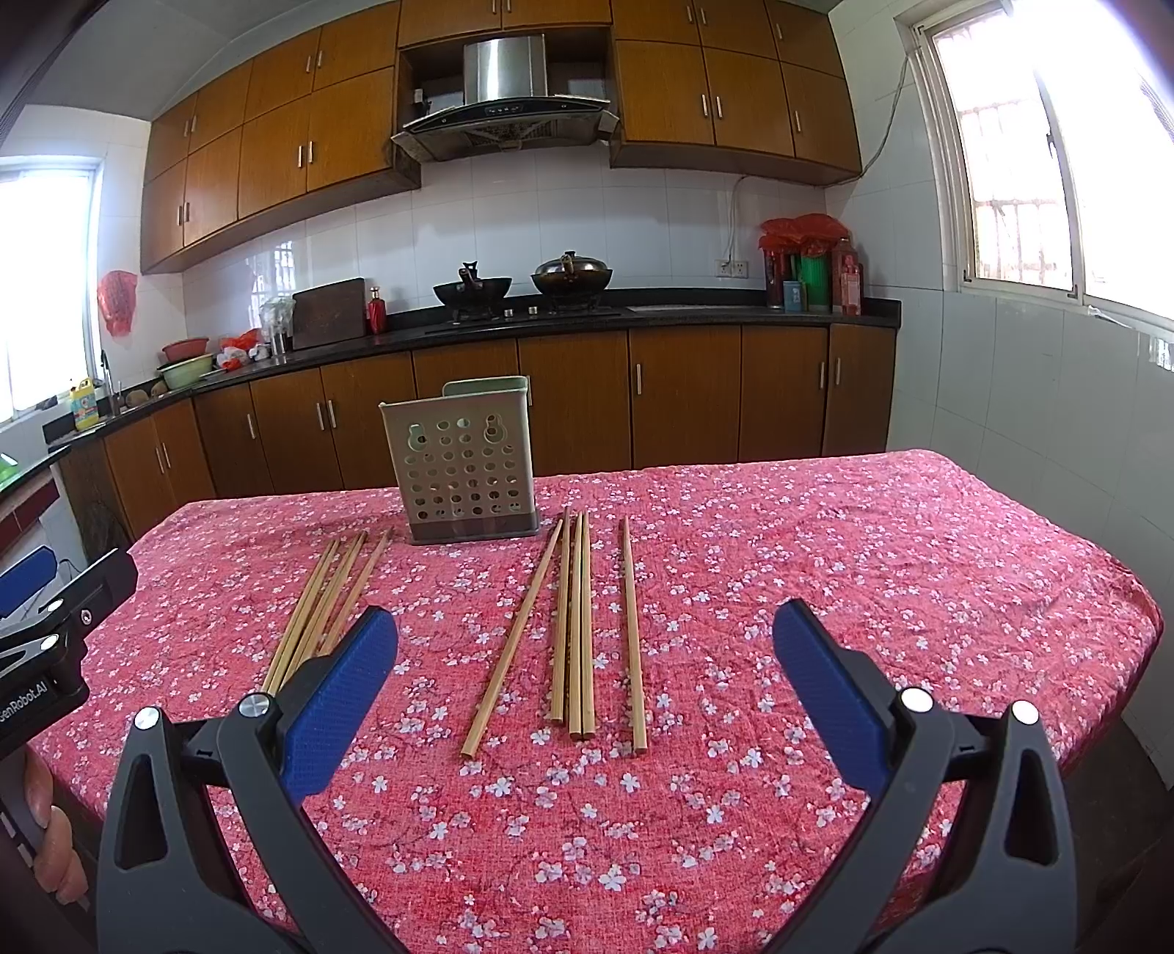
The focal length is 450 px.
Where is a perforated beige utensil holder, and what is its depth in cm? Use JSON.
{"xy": [458, 445], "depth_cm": 38.6}
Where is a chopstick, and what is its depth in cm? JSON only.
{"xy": [540, 574], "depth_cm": 35.6}
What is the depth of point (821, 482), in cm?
50.3
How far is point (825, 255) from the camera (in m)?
1.66
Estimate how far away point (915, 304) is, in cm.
135.8
